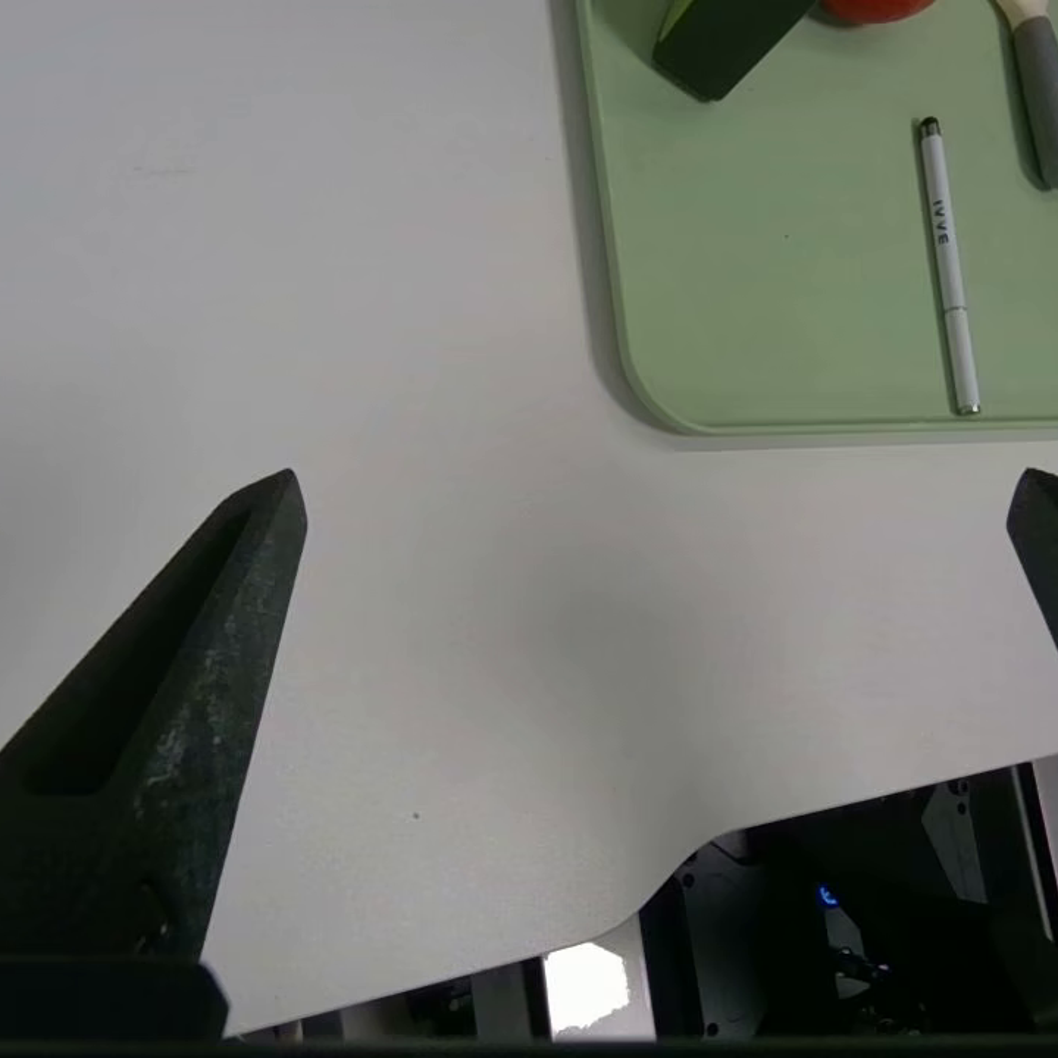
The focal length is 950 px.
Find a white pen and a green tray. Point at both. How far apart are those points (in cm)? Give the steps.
White pen: at (929, 127), depth ~ 42.1 cm
Green tray: at (760, 185), depth ~ 38.6 cm
Gap across the image ~ 9.2 cm
Depth gap = 42.1 - 38.6 = 3.5 cm
Total distance = sqrt(gap across the image**2 + depth gap**2) = sqrt(9.2**2 + 3.5**2) = 9.8 cm
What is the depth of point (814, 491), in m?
0.378
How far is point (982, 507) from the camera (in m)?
0.413
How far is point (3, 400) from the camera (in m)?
0.269
